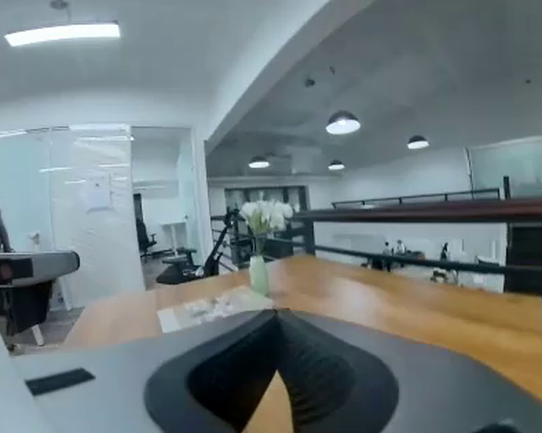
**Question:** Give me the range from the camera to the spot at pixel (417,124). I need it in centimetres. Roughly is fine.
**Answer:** ~510 centimetres

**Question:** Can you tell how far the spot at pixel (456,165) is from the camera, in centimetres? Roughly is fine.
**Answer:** ~469 centimetres

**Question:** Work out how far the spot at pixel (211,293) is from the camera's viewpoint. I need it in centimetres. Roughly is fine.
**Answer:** ~70 centimetres

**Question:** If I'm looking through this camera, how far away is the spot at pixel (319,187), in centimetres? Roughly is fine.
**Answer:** ~813 centimetres

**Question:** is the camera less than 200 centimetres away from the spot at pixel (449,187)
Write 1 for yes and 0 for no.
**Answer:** 0

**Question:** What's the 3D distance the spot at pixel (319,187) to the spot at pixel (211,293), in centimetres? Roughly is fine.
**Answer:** ~787 centimetres

